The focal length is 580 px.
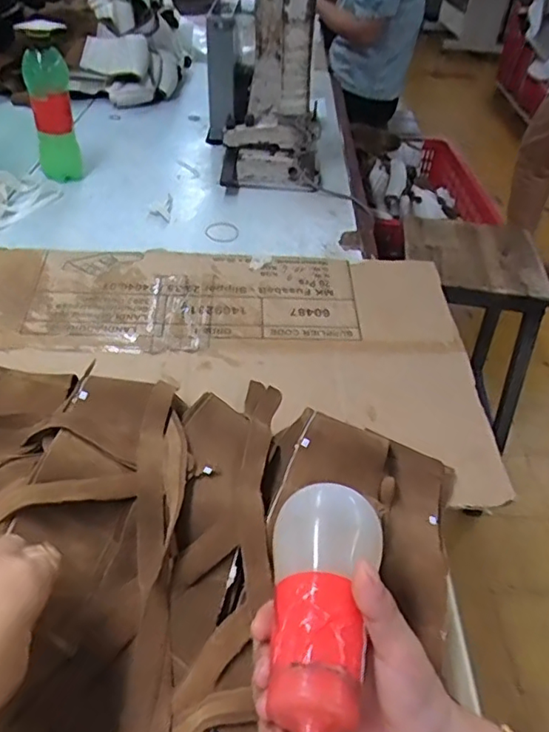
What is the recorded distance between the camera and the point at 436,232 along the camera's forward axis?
118.3cm

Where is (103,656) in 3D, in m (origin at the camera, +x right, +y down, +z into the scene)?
(-0.106, 0.181, 0.362)

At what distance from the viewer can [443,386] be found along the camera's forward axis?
0.60 metres

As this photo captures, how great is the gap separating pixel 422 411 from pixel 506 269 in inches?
25.17

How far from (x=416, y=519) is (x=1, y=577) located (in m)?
0.31

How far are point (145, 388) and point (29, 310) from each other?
20.6 cm

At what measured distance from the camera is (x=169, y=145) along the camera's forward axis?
41.63 inches

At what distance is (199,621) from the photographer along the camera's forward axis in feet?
1.25

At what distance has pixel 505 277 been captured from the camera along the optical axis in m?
1.08

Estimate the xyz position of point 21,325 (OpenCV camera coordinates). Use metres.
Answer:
(-0.267, -0.043, 0.612)

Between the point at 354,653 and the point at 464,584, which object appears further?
the point at 464,584

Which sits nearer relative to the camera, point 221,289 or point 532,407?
point 221,289

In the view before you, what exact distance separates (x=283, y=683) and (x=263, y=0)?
101.6 centimetres

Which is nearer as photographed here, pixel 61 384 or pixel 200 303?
pixel 61 384

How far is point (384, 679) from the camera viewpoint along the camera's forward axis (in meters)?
0.31

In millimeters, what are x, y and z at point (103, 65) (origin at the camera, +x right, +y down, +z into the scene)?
(-336, -590, 1139)

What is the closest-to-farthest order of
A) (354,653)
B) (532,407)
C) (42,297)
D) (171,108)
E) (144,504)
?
(354,653) → (144,504) → (42,297) → (171,108) → (532,407)

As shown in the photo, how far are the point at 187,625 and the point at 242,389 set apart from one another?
247 millimetres

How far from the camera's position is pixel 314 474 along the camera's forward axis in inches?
18.14

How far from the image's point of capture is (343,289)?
675 millimetres

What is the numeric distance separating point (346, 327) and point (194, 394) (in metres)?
0.18

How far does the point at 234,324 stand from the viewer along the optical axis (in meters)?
0.63

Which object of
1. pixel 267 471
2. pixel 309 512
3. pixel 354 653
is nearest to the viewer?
pixel 354 653
